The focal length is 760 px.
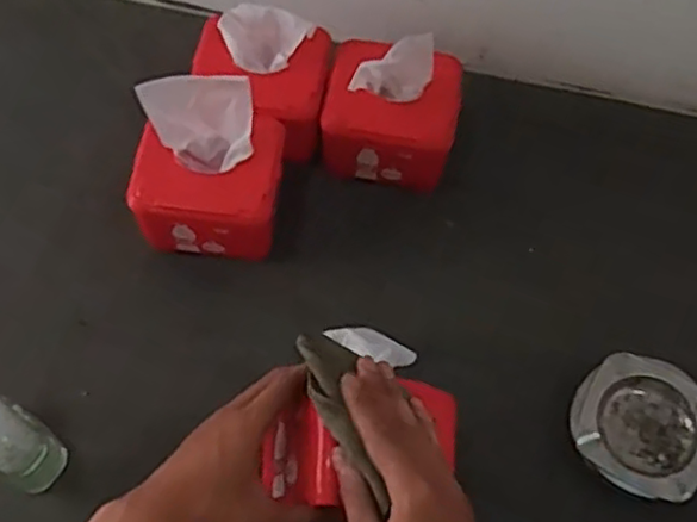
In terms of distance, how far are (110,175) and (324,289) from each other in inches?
10.91

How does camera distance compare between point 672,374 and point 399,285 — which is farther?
point 399,285

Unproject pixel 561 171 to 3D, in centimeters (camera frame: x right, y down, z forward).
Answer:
(23.0, -9.7, 82.2)

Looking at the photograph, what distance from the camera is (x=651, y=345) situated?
0.729 metres

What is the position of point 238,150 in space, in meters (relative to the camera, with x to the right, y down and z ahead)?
(-0.097, -0.098, 0.674)

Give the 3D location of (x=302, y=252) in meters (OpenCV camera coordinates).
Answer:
(-0.046, -0.009, 0.750)

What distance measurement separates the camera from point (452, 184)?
31.73 inches

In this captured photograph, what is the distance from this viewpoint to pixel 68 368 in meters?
0.670

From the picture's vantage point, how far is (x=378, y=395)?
20.05 inches

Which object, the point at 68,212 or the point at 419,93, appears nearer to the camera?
the point at 419,93

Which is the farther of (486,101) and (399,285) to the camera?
(486,101)

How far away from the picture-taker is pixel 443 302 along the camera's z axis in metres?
0.757

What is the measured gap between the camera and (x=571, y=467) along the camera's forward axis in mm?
677

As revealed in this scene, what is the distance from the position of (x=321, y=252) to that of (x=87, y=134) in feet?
0.959

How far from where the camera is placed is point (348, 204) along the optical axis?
2.563 feet

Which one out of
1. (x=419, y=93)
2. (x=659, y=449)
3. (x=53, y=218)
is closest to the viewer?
(x=659, y=449)

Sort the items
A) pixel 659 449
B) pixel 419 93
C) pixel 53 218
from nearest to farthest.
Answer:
pixel 659 449 < pixel 419 93 < pixel 53 218

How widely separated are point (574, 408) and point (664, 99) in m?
0.404

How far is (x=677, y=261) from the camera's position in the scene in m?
0.780

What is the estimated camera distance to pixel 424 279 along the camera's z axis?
76.6 centimetres

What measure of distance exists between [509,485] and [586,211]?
0.301m

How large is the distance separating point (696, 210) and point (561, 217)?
147 millimetres

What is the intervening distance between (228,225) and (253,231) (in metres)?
0.031
